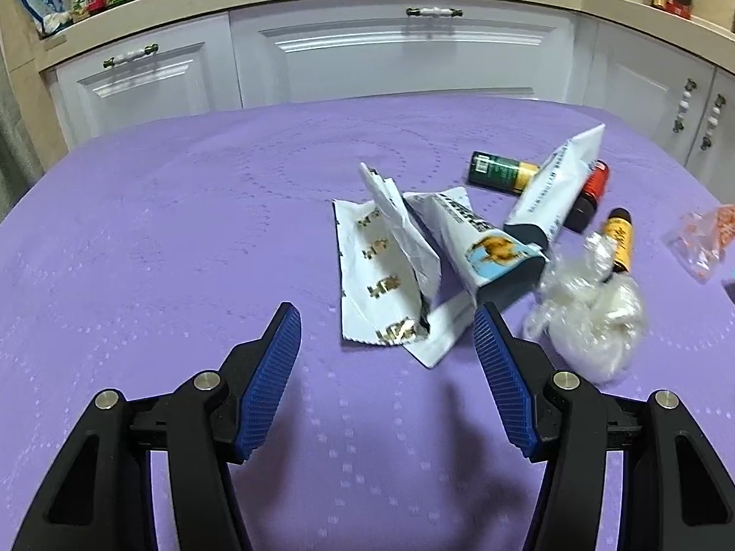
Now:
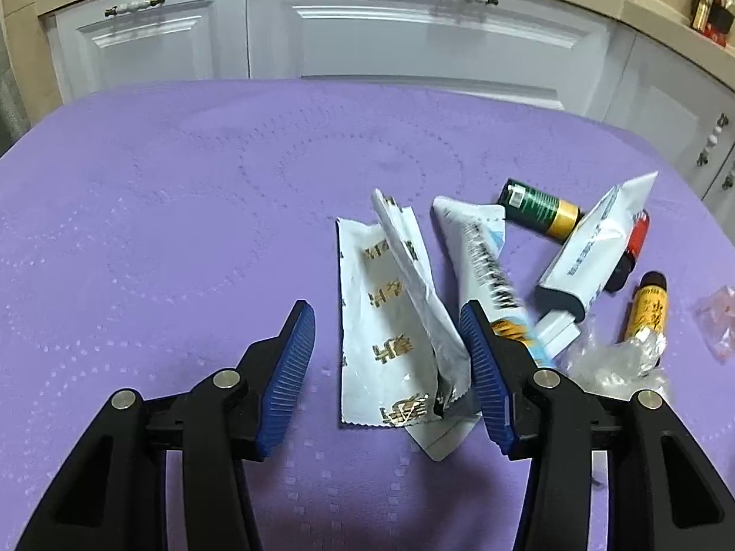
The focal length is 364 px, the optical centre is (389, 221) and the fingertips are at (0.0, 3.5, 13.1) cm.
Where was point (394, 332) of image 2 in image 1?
[384, 274]
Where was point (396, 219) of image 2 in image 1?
[381, 186]
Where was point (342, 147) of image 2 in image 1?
[331, 149]
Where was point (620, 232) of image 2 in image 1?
[573, 175]
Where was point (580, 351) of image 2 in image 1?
[549, 273]
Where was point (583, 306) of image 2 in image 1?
[545, 235]
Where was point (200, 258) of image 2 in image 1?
[220, 241]
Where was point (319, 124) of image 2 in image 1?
[309, 135]
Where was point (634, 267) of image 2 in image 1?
[598, 209]
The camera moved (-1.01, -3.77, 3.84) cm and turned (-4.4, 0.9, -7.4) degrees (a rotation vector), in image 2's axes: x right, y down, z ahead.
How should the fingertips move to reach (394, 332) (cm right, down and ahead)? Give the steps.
Match in image 1: (384, 274)
Lens distortion: small
Corrected for the turn = (384, 274) rotated by (4.4, -0.9, 7.4) degrees = (373, 244)
Disparity in y = 244 - 332 = -88 px
Pixels from centre = 244 - 221 = 23 px
Depth = (focal length * move down - pixels from centre * move ahead) / disparity = (364 * (-3.77) - 23 * 3.84) / (-88) = (-1372.28 - 88.32) / (-88) = -1460.6 / (-88) = 16.6 cm
Right of the camera ~ 0.2 cm
Down from the camera ~ 5.3 cm
From the fingertips = (right, down, depth) - fingertips = (0.2, 5.3, 16.6) - (0.0, 3.5, 13.1) = (0.2, 1.8, 3.5) cm
Between the fingers? no
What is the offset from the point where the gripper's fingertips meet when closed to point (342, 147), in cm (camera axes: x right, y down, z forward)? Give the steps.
Match in image 1: (331, 149)
Lens distortion: small
Corrected for the turn = (331, 149) rotated by (4.4, -0.9, 7.4) degrees = (336, 112)
Disparity in y = 112 - 147 = -35 px
Pixels from centre = 112 - 221 = -109 px
Depth = (focal length * move down - pixels from centre * move ahead) / disparity = (364 * (-3.77) - (-109) * 3.84) / (-35) = (-1372.28 - (-418.56)) / (-35) = -953.72 / (-35) = 27.2 cm
Right of the camera = (x - centre x) * depth / focal length = (342 - 389) * 27.2 / 364 = -3.5 cm
Down from the camera = (y - centre y) * depth / focal length = (147 - 221) * 27.2 / 364 = -5.5 cm
From the fingertips = (right, down, depth) - fingertips = (-3.5, -5.5, 27.2) - (0.0, 3.5, 13.1) = (-3.5, -9.0, 14.1) cm
Between the fingers? no
